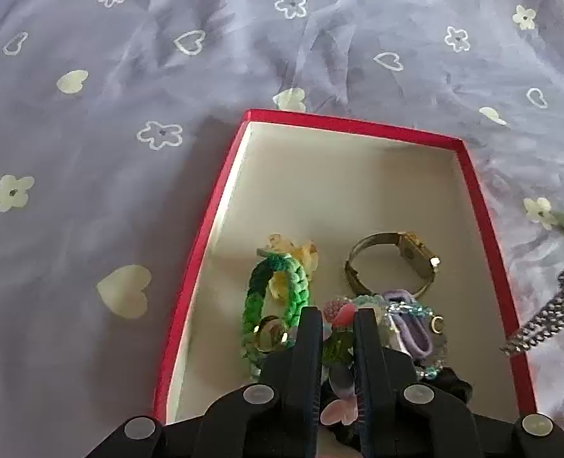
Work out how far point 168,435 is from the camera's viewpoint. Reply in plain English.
Along the camera's viewing axis, point 168,435 is 7.4 centimeters out.
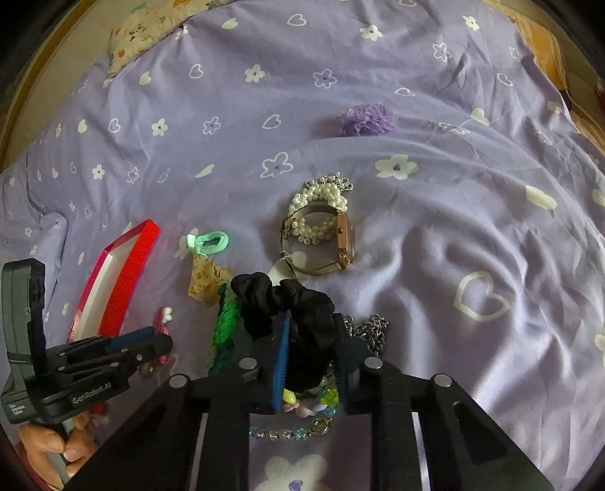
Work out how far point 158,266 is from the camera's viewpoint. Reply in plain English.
Along the camera's viewing axis, point 158,266 is 25.4 centimeters out.
